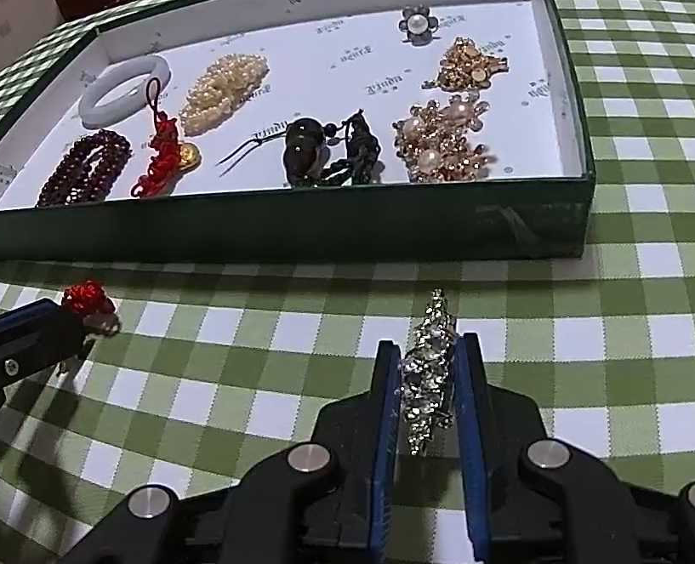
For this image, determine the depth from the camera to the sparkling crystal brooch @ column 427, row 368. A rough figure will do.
roughly 12 centimeters
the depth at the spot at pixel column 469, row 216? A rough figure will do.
roughly 15 centimeters
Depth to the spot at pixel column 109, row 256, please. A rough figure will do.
roughly 21 centimeters
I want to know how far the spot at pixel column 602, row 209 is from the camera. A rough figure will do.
roughly 16 centimeters
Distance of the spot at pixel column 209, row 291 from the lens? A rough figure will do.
roughly 19 centimeters
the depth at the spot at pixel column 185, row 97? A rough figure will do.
roughly 29 centimeters
